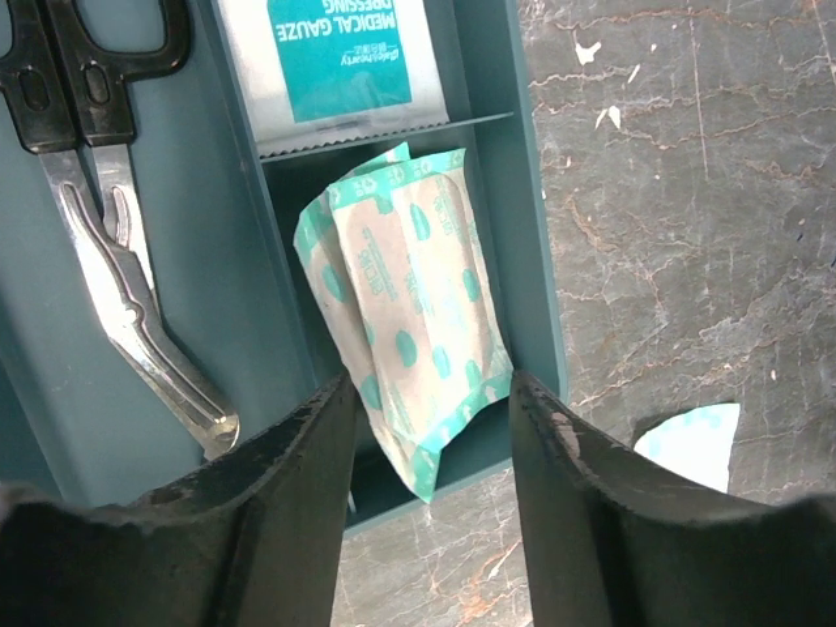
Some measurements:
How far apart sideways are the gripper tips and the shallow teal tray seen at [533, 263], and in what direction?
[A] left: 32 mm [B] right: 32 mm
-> B
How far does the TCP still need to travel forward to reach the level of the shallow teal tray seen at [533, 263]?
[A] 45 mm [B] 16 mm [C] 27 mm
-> A
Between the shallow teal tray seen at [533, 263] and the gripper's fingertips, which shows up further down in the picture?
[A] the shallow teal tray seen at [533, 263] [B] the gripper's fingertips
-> B
